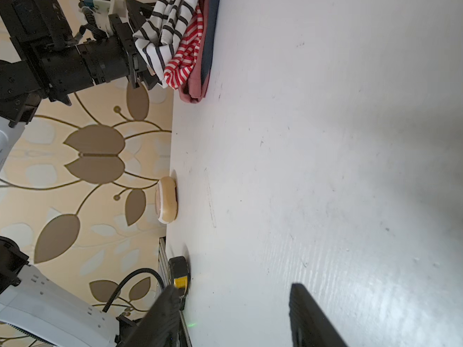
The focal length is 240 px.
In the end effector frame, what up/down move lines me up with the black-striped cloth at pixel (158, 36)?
up: 3.6 inches

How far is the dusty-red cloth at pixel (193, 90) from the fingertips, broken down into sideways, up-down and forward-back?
left: 2.2 inches, up: 0.9 inches and forward: 11.9 inches

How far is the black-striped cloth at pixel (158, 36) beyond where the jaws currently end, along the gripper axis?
12.8 inches

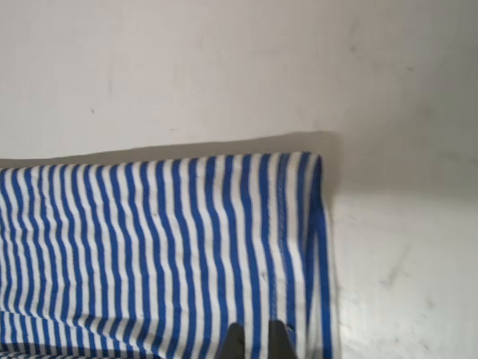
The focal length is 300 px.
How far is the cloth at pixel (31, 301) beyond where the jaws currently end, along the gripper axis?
2.9 inches

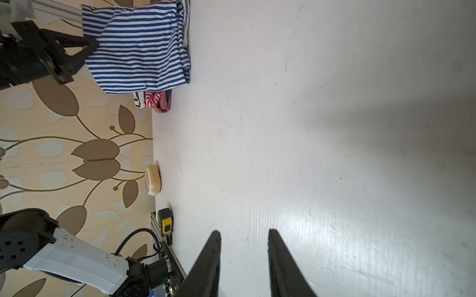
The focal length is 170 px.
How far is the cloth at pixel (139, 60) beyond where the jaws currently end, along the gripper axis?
14.2 inches

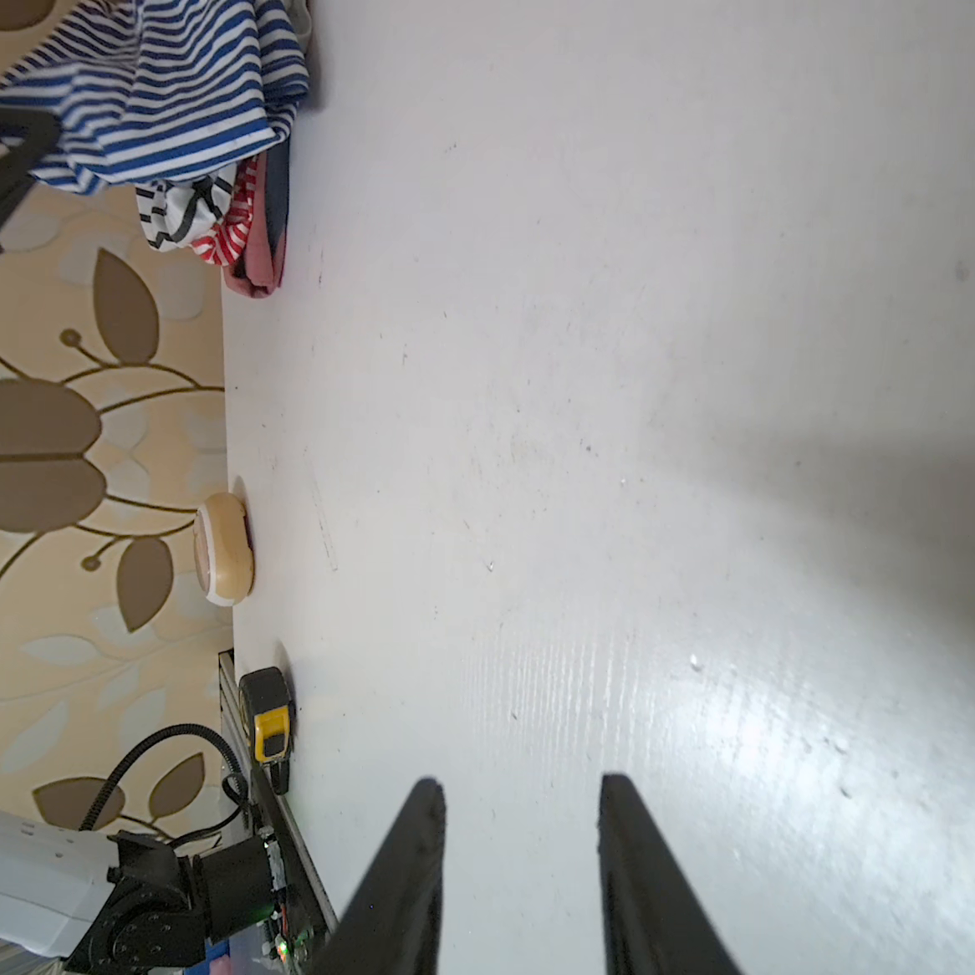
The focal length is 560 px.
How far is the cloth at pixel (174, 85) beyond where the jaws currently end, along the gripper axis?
13.3 inches

